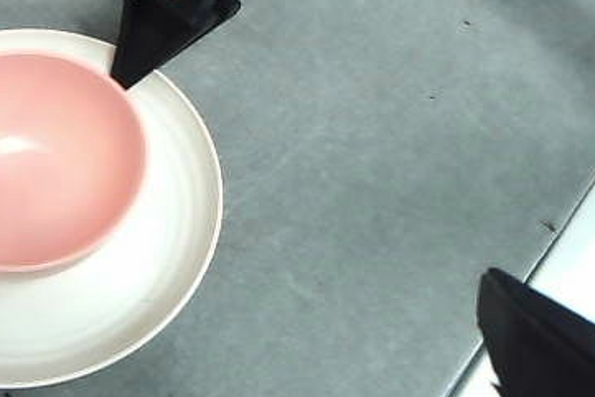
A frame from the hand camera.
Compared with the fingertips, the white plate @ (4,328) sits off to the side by 10 cm to the left.
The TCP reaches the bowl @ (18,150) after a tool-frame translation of 10 cm to the left, 9 cm down and 28 cm forward.
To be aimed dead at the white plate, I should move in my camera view down.
